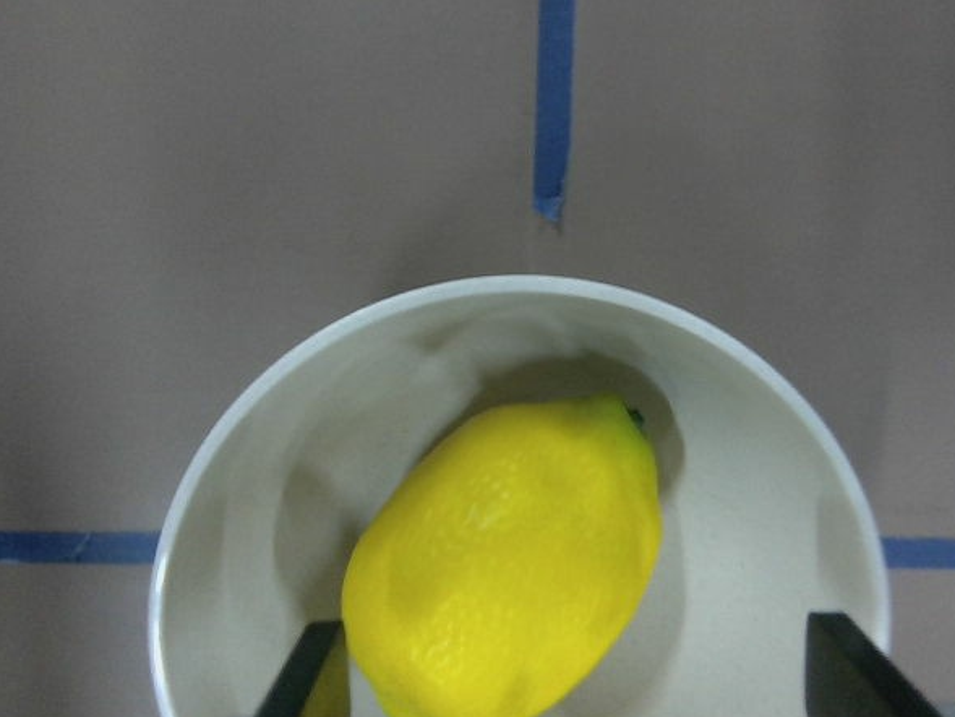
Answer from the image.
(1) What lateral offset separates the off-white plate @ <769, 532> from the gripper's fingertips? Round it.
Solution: 5 cm right
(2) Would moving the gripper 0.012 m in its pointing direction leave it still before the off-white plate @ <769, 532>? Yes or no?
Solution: yes
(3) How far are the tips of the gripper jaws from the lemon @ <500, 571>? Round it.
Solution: 2 cm
